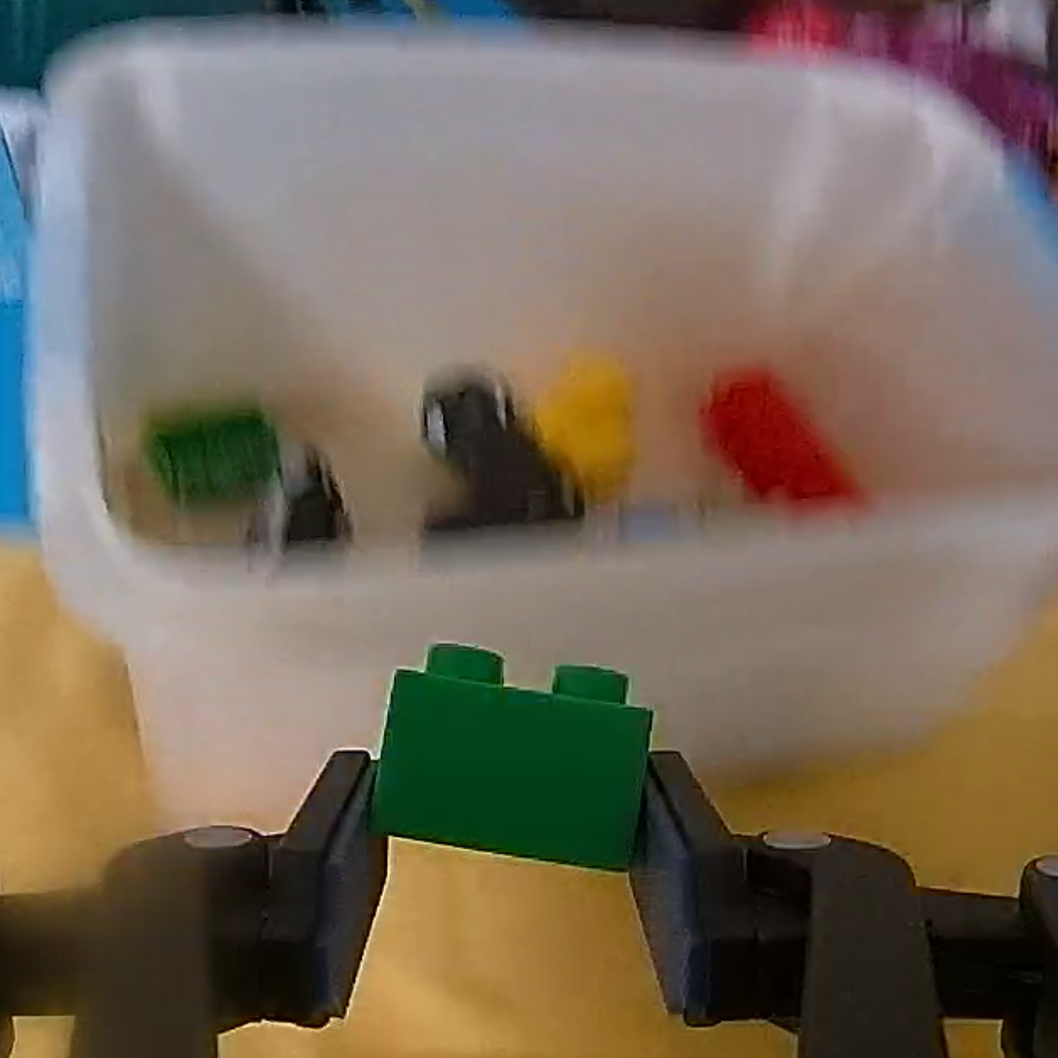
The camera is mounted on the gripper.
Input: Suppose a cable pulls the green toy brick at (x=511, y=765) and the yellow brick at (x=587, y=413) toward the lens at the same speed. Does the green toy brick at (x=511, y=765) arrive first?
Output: yes
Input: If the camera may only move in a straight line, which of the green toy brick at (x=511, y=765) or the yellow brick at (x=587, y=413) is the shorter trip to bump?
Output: the green toy brick
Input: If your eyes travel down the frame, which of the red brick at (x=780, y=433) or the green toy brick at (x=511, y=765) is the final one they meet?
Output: the green toy brick
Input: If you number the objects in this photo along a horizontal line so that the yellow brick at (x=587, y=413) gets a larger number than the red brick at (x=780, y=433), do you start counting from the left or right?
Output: right
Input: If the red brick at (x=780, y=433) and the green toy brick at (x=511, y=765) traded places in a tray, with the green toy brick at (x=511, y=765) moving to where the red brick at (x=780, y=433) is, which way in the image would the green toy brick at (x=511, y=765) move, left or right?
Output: right
